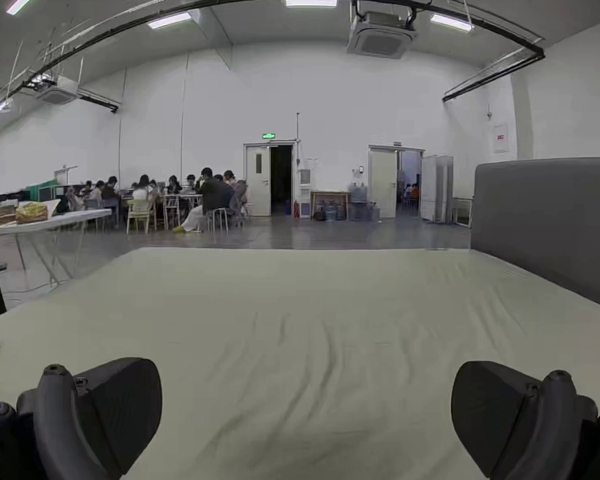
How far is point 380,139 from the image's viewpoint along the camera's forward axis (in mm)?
6945

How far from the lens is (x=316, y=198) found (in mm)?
6871

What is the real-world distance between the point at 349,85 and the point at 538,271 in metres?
7.476

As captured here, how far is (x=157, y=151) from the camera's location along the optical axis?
276.29 inches

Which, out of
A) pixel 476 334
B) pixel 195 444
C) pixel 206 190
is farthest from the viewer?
pixel 206 190

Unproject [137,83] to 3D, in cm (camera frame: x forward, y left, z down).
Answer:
(652.0, 546.2, -515.8)

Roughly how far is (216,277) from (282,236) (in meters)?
3.721

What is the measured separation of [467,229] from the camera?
17.876 feet

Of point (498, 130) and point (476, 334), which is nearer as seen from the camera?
point (476, 334)

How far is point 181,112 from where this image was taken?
6798mm

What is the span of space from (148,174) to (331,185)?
570.8cm

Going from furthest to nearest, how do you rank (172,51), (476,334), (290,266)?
(172,51) > (290,266) > (476,334)

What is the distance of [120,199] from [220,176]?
7.725 feet

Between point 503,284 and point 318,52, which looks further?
point 318,52

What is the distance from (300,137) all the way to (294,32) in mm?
3225

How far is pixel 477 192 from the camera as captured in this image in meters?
1.248

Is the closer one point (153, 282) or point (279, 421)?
point (279, 421)

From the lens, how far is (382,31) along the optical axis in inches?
117.27

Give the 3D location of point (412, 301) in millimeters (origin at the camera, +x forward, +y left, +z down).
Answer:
(708, -333, 183)

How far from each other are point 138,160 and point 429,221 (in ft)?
29.737

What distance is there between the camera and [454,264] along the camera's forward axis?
104.4cm

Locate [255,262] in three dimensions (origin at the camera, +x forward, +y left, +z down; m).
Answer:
(1.134, 0.198, 0.100)

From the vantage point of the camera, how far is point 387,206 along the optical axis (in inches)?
287.54
